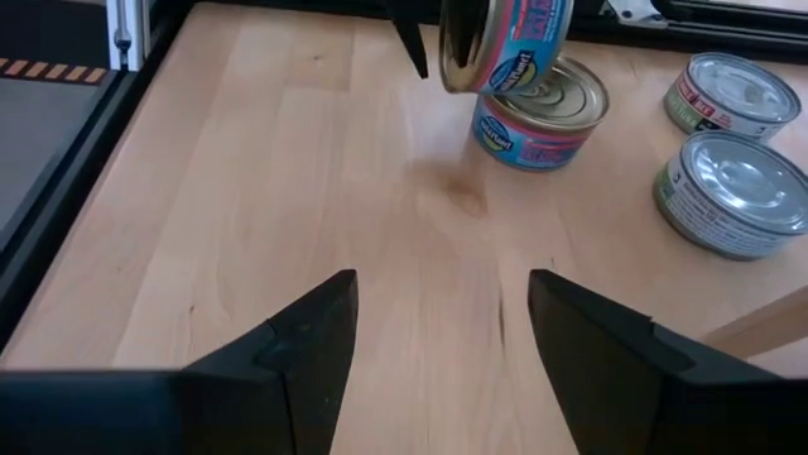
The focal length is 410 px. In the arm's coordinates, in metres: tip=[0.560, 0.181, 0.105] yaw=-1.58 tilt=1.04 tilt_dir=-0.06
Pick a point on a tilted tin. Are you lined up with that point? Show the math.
Tilted tin: pixel (505, 44)
Spot straight below the gripper: (407, 407)
Gap right in the image ≈ 0.040 m
Gap up in the image ≈ 0.139 m
Image right, in the arm's axes = (cos(yaw), sin(yaw)) = (cos(-1.58), sin(-1.58)) = (-0.009, -1.000)
Image up, in the arm's axes = (-sin(yaw), cos(yaw)) = (1.000, -0.009)
Move = gap right × image right + gap up × image up = 0.040 × (-0.009, -1.000) + 0.139 × (1.000, -0.009) = (0.139, -0.041) m
Goal = tip + move = (0.560, 0.181) + (0.139, -0.041) = (0.699, 0.140) m
Length of the move = √(0.139² + (-0.041)²) = 0.145 m
Lined up (within 0.02 m)? 0.145 ≥ 0.02, so no
